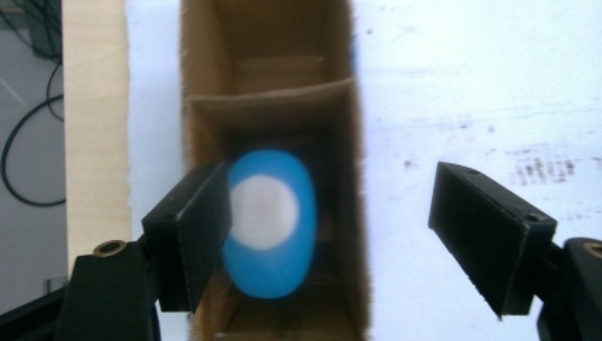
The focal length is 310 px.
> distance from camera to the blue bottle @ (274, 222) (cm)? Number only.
14
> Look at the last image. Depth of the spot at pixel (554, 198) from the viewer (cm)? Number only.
33
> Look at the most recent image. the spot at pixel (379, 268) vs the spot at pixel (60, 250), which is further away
spot at pixel (60, 250)
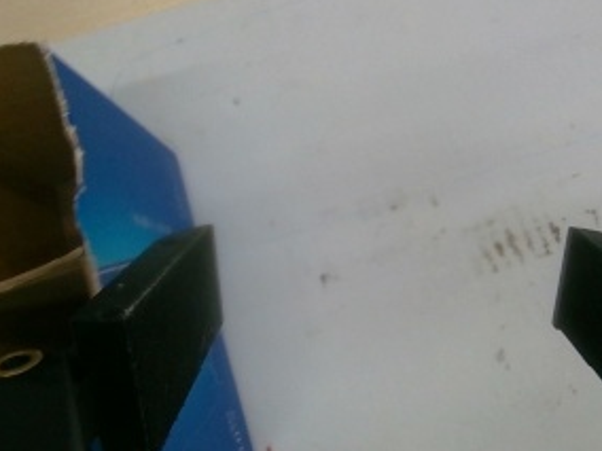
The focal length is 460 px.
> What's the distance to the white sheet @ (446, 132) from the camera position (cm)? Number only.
35
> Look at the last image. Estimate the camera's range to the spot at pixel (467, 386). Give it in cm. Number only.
33
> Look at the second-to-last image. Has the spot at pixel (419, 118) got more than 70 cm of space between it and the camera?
no
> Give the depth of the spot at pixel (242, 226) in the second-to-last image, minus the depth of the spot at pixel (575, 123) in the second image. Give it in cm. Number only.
-20
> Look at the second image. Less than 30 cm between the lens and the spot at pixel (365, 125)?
no
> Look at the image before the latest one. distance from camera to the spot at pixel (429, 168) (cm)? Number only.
34
